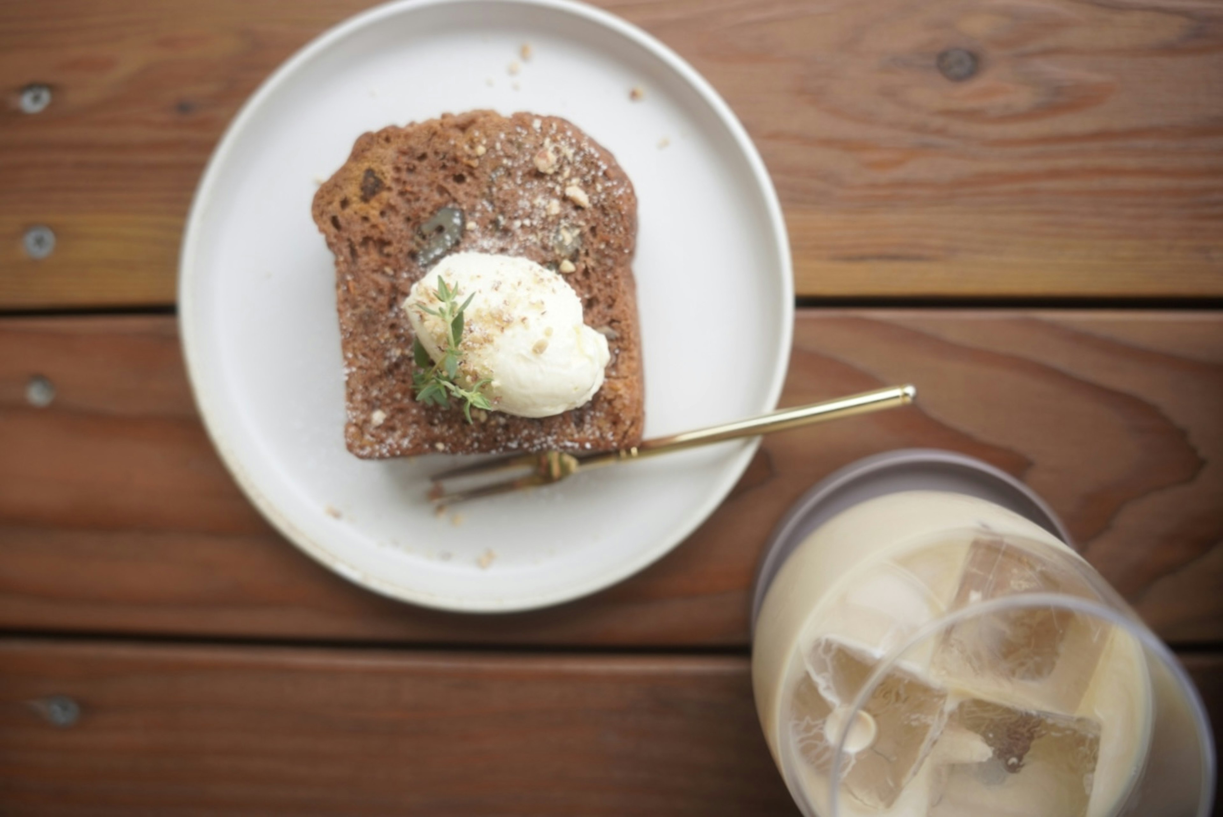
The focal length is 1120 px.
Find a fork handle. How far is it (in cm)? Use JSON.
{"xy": [762, 423], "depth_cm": 31.8}
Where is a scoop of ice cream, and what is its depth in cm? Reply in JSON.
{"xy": [514, 333], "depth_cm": 28.5}
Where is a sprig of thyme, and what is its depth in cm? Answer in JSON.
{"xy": [447, 367], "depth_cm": 28.5}
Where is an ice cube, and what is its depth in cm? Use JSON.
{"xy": [1021, 634], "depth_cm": 26.5}
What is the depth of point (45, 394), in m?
0.353
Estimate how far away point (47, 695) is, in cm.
35.9
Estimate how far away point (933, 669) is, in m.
0.259
